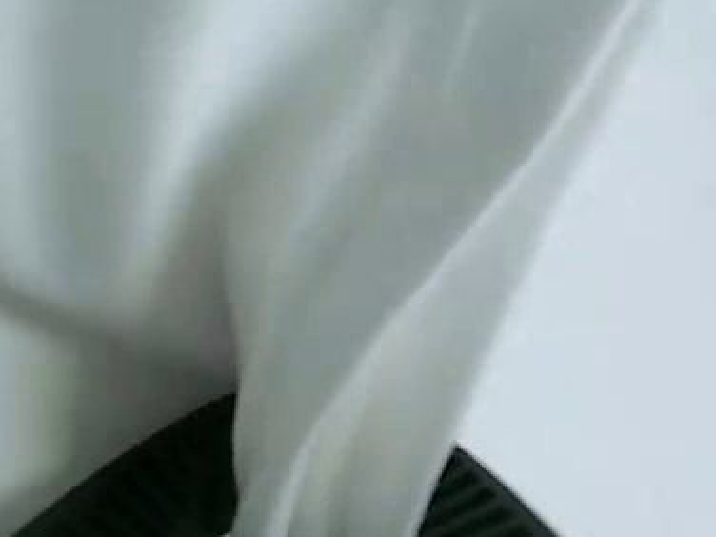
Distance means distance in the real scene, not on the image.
### How far is it from the spot at (623, 402) over to the spot at (134, 477)?
Approximately 6 inches

### Estimate the distance between the camera and the spot at (595, 235).
Approximately 8 inches

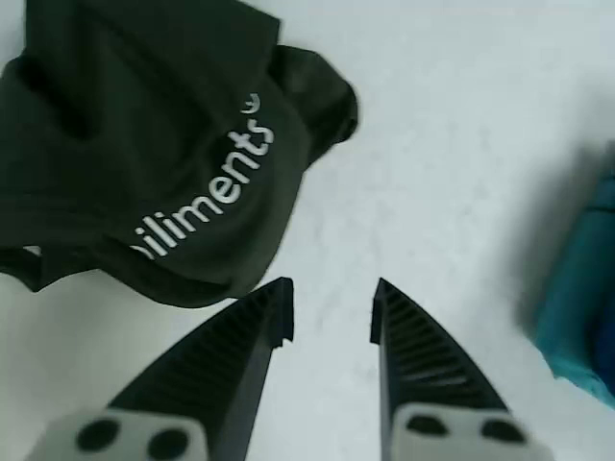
### How far is it from the spot at (297, 273) over to the spot at (60, 288)?
Approximately 5 inches

### Estimate the distance between the camera and the spot at (388, 122).
Approximately 10 inches

